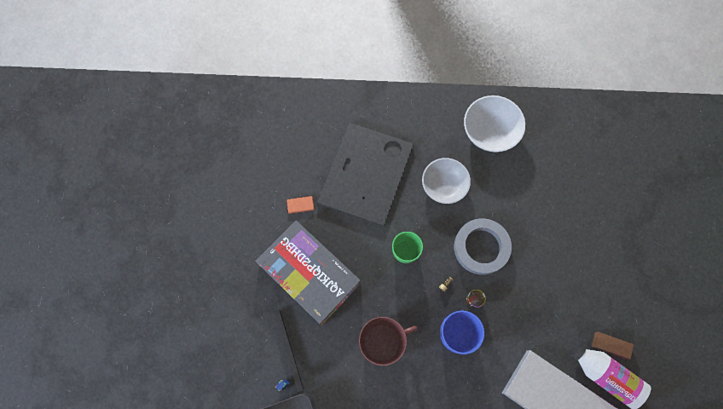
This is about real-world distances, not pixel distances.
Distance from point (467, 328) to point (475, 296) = 7 cm
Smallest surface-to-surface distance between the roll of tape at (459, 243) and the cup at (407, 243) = 7 cm
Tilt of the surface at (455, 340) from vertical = 90°
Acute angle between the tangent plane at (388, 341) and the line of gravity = 90°
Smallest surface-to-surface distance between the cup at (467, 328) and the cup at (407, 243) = 13 cm
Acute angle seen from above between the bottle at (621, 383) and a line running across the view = 37°
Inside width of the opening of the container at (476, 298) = 3 cm
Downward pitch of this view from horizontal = 74°
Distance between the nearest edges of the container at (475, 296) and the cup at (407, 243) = 12 cm
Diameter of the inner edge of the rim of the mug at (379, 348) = 8 cm
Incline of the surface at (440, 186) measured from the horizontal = 0°
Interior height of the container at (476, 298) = 3 cm
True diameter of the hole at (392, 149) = 4 cm
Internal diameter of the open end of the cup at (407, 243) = 6 cm
